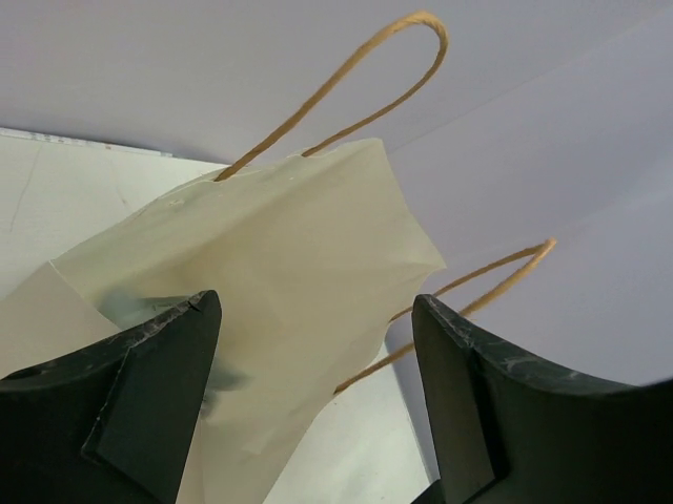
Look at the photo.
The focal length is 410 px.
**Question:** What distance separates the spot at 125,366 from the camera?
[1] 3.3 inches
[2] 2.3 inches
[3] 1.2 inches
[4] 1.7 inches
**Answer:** [1]

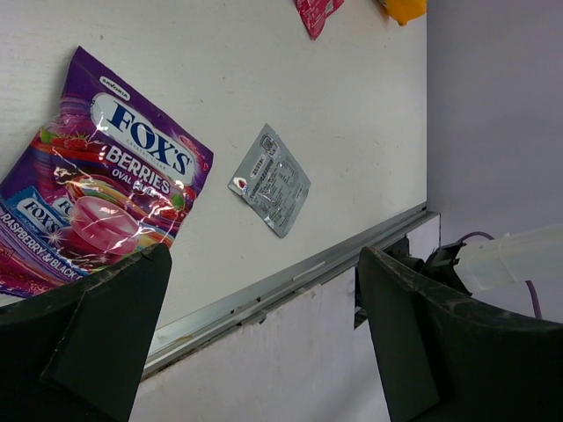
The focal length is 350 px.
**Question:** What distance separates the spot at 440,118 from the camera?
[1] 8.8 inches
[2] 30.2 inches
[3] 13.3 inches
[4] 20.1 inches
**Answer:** [2]

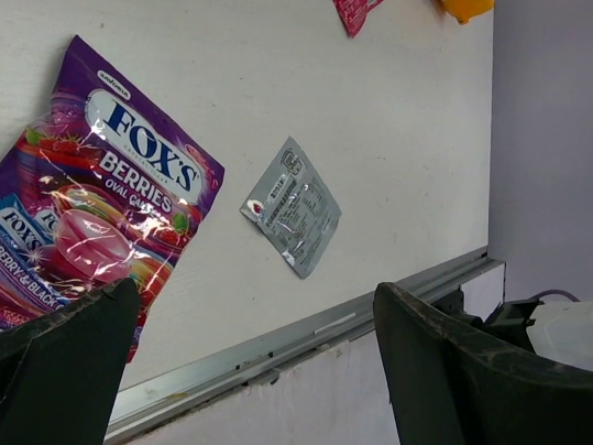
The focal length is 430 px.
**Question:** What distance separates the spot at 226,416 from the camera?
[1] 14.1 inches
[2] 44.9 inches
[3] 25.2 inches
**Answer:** [1]

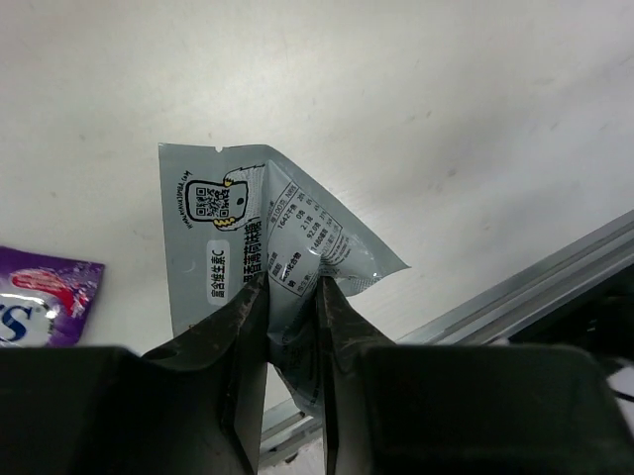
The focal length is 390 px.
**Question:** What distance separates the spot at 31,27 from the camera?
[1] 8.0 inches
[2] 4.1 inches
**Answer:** [1]

